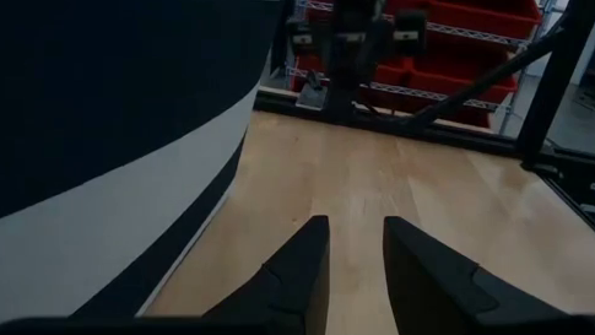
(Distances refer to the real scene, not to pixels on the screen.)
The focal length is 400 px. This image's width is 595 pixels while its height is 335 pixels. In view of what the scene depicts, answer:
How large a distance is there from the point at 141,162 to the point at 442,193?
46.8 centimetres

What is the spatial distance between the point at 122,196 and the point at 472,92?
2.451 ft

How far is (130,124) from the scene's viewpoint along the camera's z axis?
152 mm

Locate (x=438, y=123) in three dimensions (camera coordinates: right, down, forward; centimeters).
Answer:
(29.6, -9.2, 81.4)

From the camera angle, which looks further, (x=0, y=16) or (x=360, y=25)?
(x=360, y=25)

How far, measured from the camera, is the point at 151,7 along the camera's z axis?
13.3 cm

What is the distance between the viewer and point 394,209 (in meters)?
0.484

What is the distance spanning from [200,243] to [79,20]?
0.916 ft

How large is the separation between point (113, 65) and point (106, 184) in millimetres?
47

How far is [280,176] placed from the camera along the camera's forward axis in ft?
1.707

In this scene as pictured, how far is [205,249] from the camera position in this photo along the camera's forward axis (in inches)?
14.12

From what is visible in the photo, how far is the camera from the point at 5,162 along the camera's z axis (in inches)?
4.23

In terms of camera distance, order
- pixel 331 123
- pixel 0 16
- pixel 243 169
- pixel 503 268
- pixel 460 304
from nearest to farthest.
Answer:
pixel 460 304 < pixel 0 16 < pixel 503 268 < pixel 243 169 < pixel 331 123

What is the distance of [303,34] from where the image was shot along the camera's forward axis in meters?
0.548

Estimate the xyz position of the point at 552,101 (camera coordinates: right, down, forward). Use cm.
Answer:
(46.3, -12.0, 68.8)

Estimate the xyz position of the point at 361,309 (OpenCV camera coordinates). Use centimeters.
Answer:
(5.2, 11.5, 31.9)

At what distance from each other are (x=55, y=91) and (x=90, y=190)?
44mm

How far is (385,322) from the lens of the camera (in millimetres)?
310

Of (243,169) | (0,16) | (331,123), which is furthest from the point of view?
(331,123)

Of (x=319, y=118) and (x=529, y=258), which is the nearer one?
(x=529, y=258)

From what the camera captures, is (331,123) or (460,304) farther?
(331,123)

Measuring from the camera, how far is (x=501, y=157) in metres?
0.747

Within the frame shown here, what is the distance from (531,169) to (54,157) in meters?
0.781
